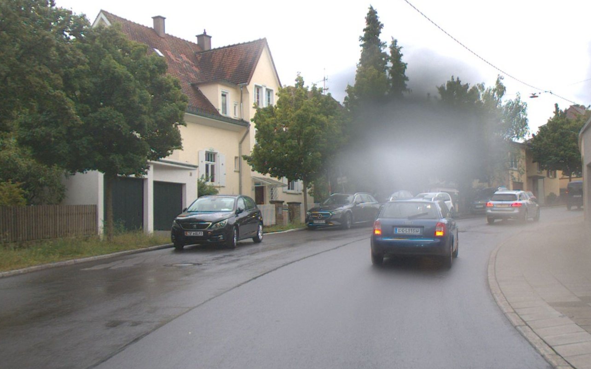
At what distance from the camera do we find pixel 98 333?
8.38 metres

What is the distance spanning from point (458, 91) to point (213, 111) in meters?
18.4

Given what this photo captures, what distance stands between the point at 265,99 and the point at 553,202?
42.9 m

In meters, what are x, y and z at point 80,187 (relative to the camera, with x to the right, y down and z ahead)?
(-7.63, 0.10, 26.92)

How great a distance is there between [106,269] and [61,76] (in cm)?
395

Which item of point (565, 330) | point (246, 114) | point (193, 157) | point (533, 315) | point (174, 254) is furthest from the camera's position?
point (246, 114)

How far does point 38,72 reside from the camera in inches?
569

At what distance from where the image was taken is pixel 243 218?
21.5m

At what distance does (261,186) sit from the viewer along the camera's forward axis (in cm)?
4094

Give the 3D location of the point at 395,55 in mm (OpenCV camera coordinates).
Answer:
(7053, -8646, 52094)

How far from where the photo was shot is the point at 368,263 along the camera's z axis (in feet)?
53.4

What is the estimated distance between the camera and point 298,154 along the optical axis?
33530 mm

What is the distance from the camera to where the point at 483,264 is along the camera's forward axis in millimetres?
16220

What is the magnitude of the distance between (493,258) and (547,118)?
179 ft

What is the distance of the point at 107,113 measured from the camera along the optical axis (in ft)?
62.6

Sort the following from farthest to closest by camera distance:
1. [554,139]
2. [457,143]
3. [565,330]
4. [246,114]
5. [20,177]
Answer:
1. [554,139]
2. [457,143]
3. [246,114]
4. [20,177]
5. [565,330]

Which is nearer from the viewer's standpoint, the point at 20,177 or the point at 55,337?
the point at 55,337

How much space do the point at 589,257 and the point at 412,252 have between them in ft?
13.9

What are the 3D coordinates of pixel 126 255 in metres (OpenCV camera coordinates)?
(-4.28, 1.73, 19.12)

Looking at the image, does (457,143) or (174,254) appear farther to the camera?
(457,143)

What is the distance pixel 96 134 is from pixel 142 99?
1455mm

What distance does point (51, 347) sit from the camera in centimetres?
768
